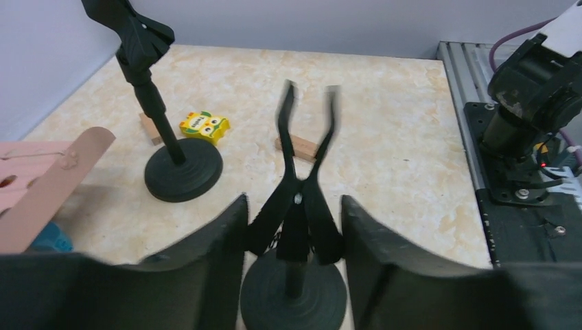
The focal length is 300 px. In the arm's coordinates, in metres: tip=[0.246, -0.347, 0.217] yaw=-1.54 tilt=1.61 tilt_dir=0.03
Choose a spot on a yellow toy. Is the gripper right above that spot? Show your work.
Yellow toy: pixel (204, 126)
Spot straight below the gripper: (295, 203)
Gap right in the image ~ -0.156 m
Gap up in the image ~ 0.271 m
Image right, in the arm's axes = (cos(yaw), sin(yaw)) = (cos(-1.54), sin(-1.54)) = (0.031, -1.000)
Image up, in the arm's axes = (-sin(yaw), cos(yaw)) = (1.000, 0.031)
Move = gap right * image right + gap up * image up = -0.156 * (0.031, -1.000) + 0.271 * (1.000, 0.031) = (0.266, 0.164) m
Goal = tip + move = (0.246, -0.347) + (0.266, 0.164) = (0.512, -0.183) m
Distance to move = sqrt(0.266**2 + 0.164**2) = 0.312 m
Lined up (within 0.02 m)? 0.312 >= 0.02, so no
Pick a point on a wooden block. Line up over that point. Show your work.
Wooden block: pixel (304, 147)
Spot straight below the gripper: (295, 203)
Gap right in the image ~ -0.001 m
Gap up in the image ~ 0.225 m
Image right, in the arm's axes = (cos(yaw), sin(yaw)) = (cos(-1.54), sin(-1.54)) = (0.031, -1.000)
Image up, in the arm's axes = (-sin(yaw), cos(yaw)) = (1.000, 0.031)
Move = gap right * image right + gap up * image up = -0.001 * (0.031, -1.000) + 0.225 * (1.000, 0.031) = (0.225, 0.008) m
Goal = tip + move = (0.246, -0.347) + (0.225, 0.008) = (0.471, -0.339) m
Distance to move = sqrt(0.225**2 + 0.008**2) = 0.225 m
Lined up before moving (within 0.02 m)? 0.225 >= 0.02, so no
